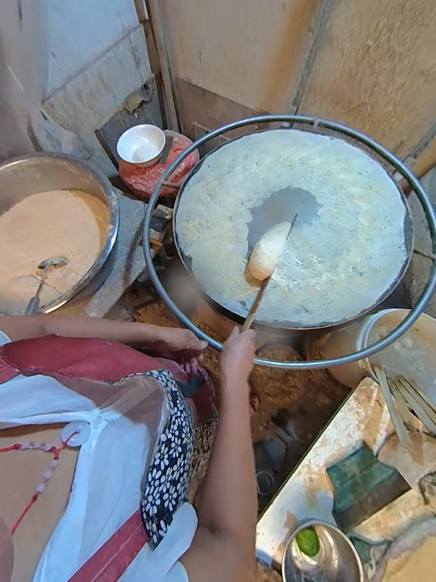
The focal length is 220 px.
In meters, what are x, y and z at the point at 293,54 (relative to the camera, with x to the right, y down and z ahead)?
(0.264, -0.820, 0.757)

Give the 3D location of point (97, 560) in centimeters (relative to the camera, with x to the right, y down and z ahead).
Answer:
(-8.4, 18.8, 15.2)

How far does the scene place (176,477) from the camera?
23.5 cm

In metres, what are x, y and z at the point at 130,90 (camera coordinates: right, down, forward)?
(-0.388, -0.889, 0.967)

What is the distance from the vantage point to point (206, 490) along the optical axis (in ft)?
1.02

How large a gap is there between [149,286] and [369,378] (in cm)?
124.5

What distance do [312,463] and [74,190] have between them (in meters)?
1.20

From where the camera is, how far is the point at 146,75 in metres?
0.98

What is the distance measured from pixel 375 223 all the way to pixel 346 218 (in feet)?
0.25

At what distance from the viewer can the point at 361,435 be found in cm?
58.7

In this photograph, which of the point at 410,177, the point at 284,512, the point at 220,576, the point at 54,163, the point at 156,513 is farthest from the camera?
the point at 54,163

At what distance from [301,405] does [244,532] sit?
1222mm

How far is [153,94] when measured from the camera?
1.02 meters

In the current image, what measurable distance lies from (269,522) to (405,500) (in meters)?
0.35

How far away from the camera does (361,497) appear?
21.01 inches

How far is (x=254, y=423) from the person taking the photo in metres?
1.17

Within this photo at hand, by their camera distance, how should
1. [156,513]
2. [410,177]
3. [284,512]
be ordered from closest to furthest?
[156,513], [284,512], [410,177]

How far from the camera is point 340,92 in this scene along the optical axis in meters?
0.75

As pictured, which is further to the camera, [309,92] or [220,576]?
[309,92]

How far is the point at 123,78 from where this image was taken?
3.040 ft

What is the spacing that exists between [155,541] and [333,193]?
0.76 metres

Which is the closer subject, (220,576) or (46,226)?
(220,576)

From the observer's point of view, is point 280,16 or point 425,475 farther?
point 280,16
